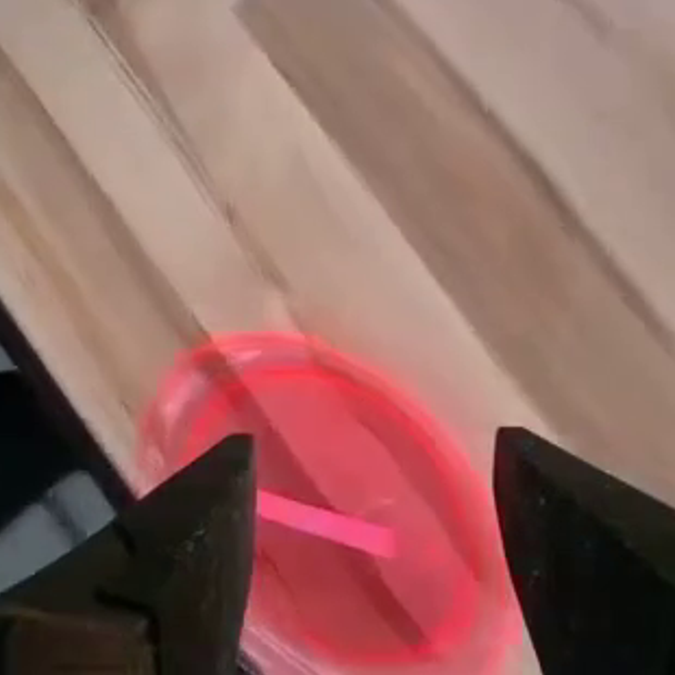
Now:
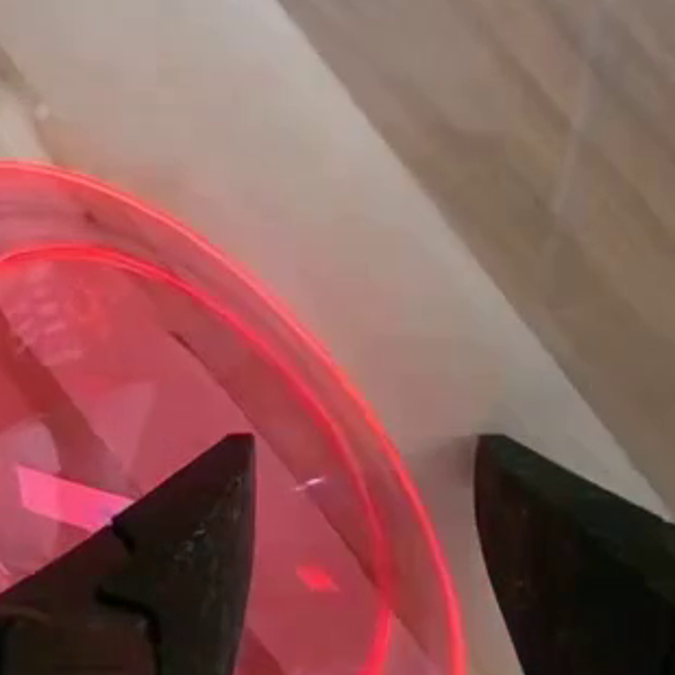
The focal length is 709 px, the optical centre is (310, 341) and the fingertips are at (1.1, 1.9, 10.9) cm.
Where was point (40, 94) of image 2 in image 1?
[293, 293]
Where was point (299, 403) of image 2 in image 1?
[424, 451]
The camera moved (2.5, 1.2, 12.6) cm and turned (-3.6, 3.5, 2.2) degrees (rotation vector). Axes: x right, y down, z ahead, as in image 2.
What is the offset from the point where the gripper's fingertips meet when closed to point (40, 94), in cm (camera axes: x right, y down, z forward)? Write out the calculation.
Match in image 1: (293, 293)
Lens distortion: small
Corrected for the turn = (293, 293) rotated by (3.6, -3.5, -2.2) degrees = (247, 249)
Disparity in x = 247 - 40 = 207 px
Pixels from centre = 247 - 310 = -63 px
Depth = (focal length · move right - pixels from centre · move ahead) / disparity = (709 · 2.5 - (-63) · 12.6) / 207 = (1772.5 - (-793.8)) / 207 = 2566.3 / 207 = 12.4 cm
Right of the camera = (x - centre x) · depth / focal length = (40 - 310) · 12.4 / 709 = -4.7 cm
Down from the camera = (y - centre y) · depth / focal length = (94 - 341) · 12.4 / 709 = -4.3 cm
From the fingertips = (right, down, depth) - fingertips = (-4.7, -4.3, 12.4) - (1.1, 1.9, 10.9) = (-5.8, -6.2, 1.5) cm
Between the fingers? no
